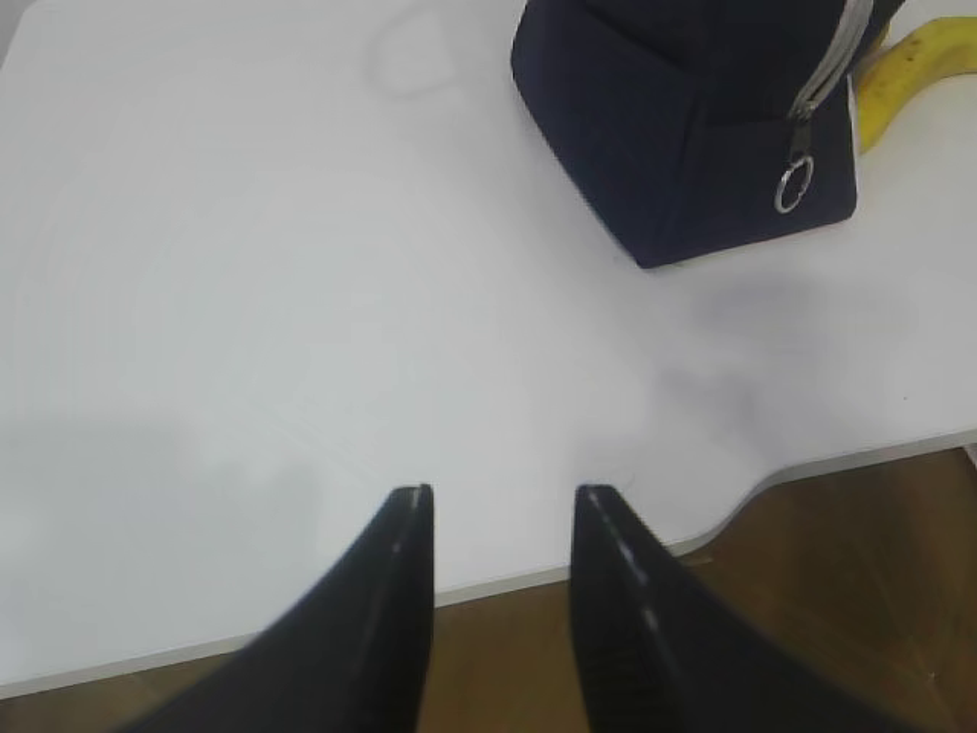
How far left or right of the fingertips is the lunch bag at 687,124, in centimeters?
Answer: Roughly 9.4 centimeters to the right for the lunch bag at 687,124.
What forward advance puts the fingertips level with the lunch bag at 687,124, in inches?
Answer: Something like 11.3 inches.
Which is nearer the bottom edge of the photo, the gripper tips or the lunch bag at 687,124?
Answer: The gripper tips are closer to the bottom edge than the lunch bag at 687,124.
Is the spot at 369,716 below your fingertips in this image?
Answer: Yes.
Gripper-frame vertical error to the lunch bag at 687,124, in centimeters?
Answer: The up/down move of the end effector in its own frame that lines it up with the lunch bag at 687,124 is 4.2 centimeters up.
